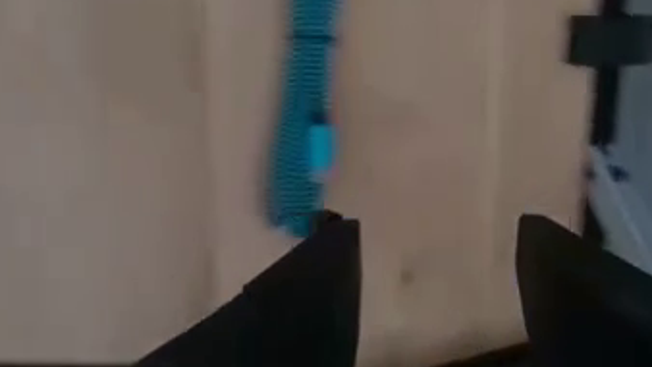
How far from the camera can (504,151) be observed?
1.059 ft

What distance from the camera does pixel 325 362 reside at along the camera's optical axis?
0.248 feet

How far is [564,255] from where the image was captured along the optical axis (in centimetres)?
8.4

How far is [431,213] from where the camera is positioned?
31.7cm

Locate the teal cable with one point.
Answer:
(309,35)

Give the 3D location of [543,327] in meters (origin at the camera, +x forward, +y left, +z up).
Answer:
(0.091, -0.032, -0.021)

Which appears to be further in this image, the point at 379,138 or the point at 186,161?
the point at 379,138

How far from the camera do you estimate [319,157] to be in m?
0.285

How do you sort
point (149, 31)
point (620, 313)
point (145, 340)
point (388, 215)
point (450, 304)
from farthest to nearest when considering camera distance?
point (450, 304) > point (388, 215) > point (145, 340) > point (149, 31) > point (620, 313)

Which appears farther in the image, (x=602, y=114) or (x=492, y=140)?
(x=602, y=114)

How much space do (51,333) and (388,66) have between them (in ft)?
0.593

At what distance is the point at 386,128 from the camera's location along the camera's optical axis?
29.5cm

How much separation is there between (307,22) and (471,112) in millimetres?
98

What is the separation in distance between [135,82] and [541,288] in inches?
7.90

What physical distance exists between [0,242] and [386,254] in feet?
0.545

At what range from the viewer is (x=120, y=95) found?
9.88 inches

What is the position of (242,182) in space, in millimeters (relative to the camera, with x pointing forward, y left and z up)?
(278, 36, 1)

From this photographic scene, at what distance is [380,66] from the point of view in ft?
0.937
